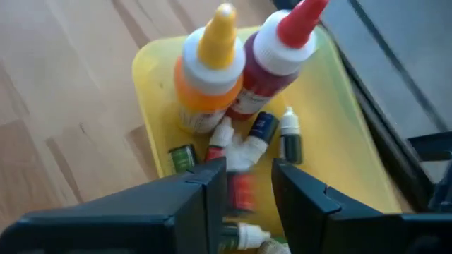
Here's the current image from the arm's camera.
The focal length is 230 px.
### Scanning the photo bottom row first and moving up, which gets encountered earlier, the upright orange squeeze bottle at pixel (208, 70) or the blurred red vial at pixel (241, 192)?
the blurred red vial

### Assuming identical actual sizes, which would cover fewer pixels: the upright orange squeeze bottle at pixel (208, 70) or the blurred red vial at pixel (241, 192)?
the blurred red vial

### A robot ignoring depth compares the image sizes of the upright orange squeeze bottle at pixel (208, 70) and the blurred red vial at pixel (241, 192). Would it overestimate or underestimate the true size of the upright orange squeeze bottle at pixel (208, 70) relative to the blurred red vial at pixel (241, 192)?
overestimate

